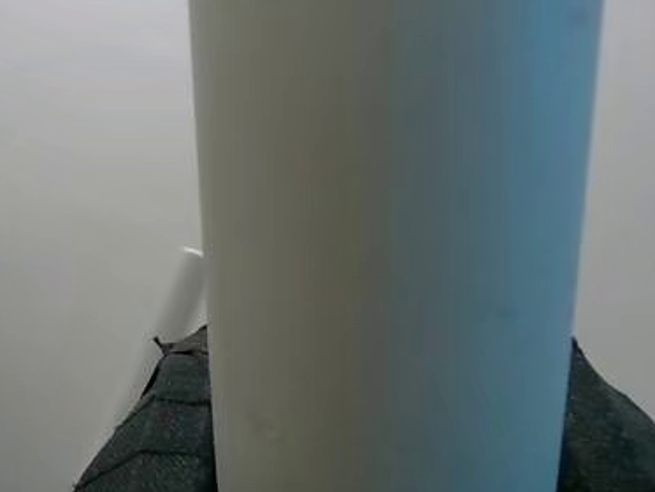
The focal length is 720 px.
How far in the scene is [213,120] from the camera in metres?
0.06

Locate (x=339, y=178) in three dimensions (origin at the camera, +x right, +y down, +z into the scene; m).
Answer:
(0.001, -0.005, 0.056)

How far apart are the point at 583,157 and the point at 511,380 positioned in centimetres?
2.0

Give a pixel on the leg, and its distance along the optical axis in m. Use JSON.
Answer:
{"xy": [392, 238], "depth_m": 0.055}

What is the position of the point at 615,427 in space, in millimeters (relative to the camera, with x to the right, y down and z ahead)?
(27, 17, 68)

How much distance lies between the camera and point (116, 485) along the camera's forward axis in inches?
2.52

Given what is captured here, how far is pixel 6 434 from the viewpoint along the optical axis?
778mm

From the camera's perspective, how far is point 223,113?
2.37 inches

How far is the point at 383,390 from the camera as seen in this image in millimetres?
55

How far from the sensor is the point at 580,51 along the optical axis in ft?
0.20

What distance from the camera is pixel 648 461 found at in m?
0.07

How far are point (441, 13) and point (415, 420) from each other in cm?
3.2

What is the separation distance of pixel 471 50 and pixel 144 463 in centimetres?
4.7

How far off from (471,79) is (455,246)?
13 mm

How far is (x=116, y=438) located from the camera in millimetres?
70
